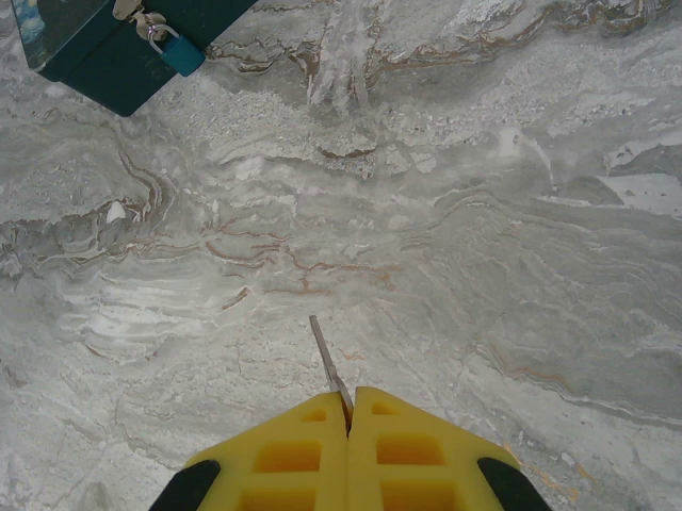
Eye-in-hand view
Camera distance of the starry-night printed box at x=112, y=69 in inches?
Its depth is about 12 in.

Estimate the camera's range to the padlock at x=179, y=50. Answer in inches.
I'd say 13 in.

Is the table at x=480, y=213 further back in the scene than pixel x=321, y=26?
Nope

Which is at a greater distance from the camera, pixel x=611, y=221 or pixel x=38, y=61?
Pixel x=38, y=61 sits farther back.

